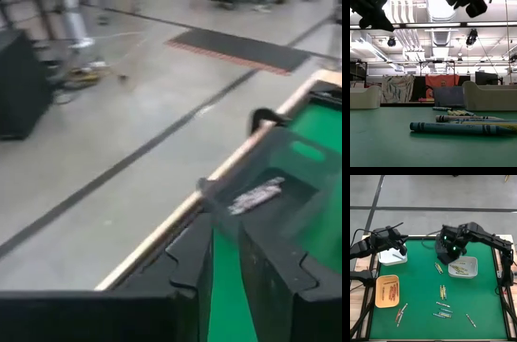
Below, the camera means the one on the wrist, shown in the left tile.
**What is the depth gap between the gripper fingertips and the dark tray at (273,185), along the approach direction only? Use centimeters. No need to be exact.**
Around 38 cm forward.

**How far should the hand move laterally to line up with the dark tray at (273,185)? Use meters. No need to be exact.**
That's 0.11 m to the right.

